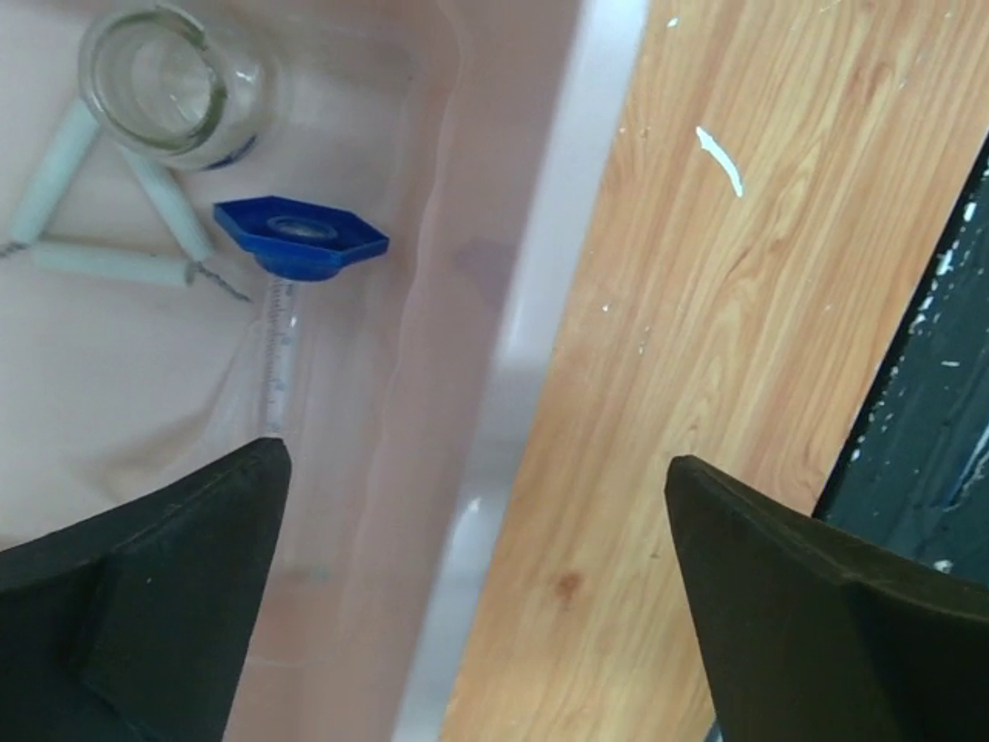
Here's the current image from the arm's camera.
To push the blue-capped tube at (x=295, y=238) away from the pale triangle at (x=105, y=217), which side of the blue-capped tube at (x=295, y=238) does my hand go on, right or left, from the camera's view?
left
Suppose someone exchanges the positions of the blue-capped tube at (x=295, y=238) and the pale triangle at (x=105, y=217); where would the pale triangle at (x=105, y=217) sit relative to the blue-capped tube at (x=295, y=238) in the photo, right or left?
right
